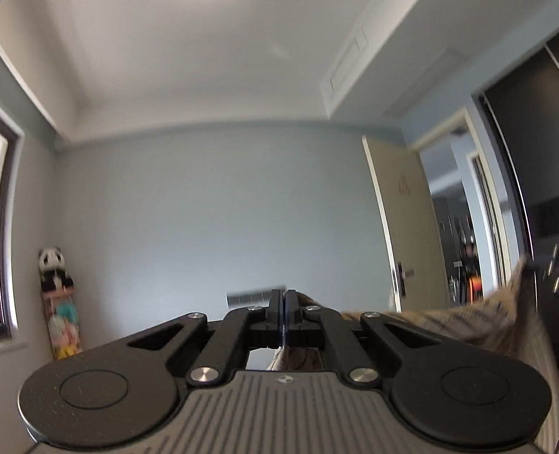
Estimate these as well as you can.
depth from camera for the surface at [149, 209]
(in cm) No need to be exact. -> Approximately 183 centimetres.
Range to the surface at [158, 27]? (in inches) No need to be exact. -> Roughly 50 inches.
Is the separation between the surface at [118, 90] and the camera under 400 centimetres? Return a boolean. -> True
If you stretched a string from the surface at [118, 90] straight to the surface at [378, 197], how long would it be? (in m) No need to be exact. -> It comes to 2.28 metres.
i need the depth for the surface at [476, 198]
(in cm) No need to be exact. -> About 273 centimetres from the camera.
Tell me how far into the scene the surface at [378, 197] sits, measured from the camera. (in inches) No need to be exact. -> 78 inches from the camera.
